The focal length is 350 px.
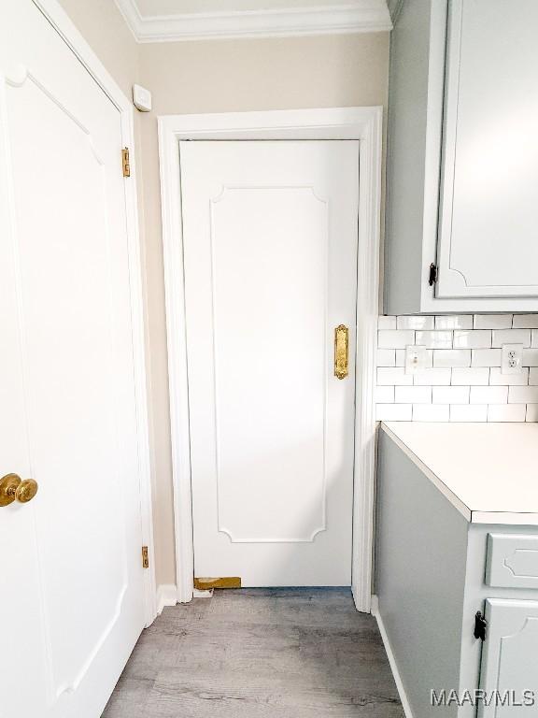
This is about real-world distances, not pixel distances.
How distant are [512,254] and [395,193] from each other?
0.47 metres

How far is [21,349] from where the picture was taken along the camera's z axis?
0.77m

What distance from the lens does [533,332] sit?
1.38m

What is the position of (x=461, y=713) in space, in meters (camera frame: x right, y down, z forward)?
(0.44, 0.81, 0.79)

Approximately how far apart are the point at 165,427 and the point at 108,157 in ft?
3.38

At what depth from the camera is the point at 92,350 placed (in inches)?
41.9

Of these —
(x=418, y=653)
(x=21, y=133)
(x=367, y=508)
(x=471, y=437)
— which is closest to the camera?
(x=21, y=133)

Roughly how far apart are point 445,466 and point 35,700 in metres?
1.16

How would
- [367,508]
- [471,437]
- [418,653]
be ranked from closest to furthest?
1. [418,653]
2. [471,437]
3. [367,508]

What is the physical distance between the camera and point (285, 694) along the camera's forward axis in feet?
3.94

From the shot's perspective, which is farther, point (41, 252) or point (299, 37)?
point (299, 37)

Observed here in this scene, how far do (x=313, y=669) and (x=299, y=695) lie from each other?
0.34 ft

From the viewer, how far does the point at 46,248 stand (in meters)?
0.86

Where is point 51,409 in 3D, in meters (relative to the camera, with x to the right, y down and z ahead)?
(-0.55, 0.13, 0.88)

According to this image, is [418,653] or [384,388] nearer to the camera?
[418,653]

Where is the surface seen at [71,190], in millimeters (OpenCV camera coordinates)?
(-544, -464, 959)

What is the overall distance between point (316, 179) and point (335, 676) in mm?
1886

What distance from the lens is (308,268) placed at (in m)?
1.46

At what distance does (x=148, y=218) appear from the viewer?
1.42 meters

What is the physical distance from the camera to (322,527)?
5.21 ft

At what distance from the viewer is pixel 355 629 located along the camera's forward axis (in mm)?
1445

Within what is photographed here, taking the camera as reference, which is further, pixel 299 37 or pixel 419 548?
pixel 299 37

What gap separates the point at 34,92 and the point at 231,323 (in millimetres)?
913
